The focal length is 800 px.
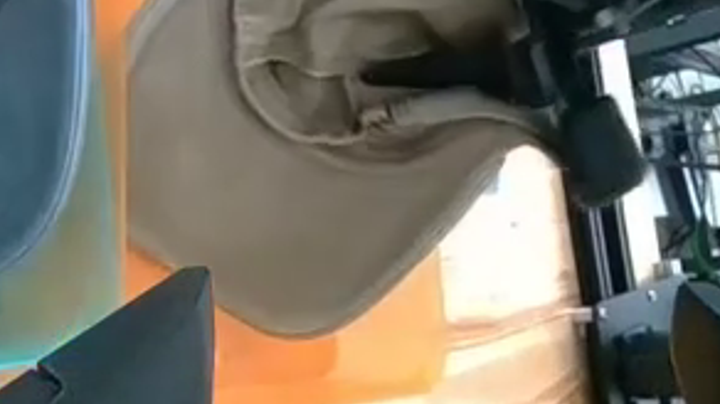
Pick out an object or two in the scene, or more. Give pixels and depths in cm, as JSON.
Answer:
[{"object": "tan hat", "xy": [339, 55], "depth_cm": 33.6}]

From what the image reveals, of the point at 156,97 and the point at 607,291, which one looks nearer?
the point at 156,97

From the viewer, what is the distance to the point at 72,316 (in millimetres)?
336

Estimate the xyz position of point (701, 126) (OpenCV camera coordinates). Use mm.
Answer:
(1094, -240, 2472)

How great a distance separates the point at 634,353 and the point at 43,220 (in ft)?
1.784

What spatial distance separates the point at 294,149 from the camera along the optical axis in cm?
34.3

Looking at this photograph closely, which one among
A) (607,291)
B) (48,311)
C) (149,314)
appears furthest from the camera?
(607,291)

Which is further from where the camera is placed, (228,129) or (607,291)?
(607,291)

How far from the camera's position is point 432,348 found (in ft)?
1.752

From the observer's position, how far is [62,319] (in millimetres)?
333

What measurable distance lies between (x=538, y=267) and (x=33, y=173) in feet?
1.514

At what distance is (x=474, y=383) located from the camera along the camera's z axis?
564mm

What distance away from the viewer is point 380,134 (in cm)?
33.6

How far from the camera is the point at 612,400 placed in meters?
0.691

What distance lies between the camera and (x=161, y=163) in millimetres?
353

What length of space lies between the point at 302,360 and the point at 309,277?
108mm

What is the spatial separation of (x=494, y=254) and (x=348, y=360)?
186mm

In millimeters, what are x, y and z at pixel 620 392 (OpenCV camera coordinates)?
(232, 170, 696)
